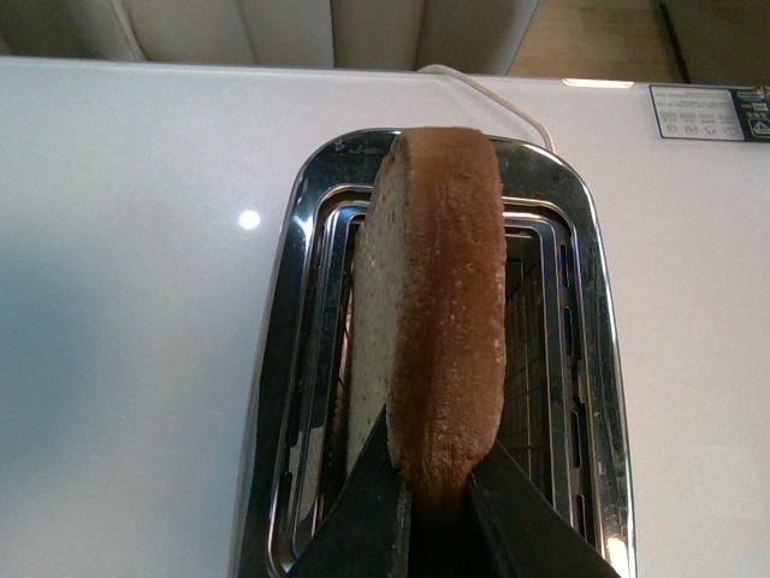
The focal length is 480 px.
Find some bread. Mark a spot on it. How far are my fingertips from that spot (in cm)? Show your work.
Where the fingertips would meet: pixel (422, 401), depth: about 10.0 cm
Bread: pixel (428, 261), depth: about 7.5 cm
Forward = object depth - fingertip depth = 7.5 - 10.0 = -2.5 cm
Right of the fingertips: about -0.1 cm
Down from the fingertips: about -2.7 cm
Straight-line distance = sqrt(forward^2 + right^2 + down^2) = sqrt((-2.5)^2 + (-0.1)^2 + (-2.7)^2) = 3.7 cm
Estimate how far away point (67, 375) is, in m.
0.386
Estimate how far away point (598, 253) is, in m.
0.225
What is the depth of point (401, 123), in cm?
49.6
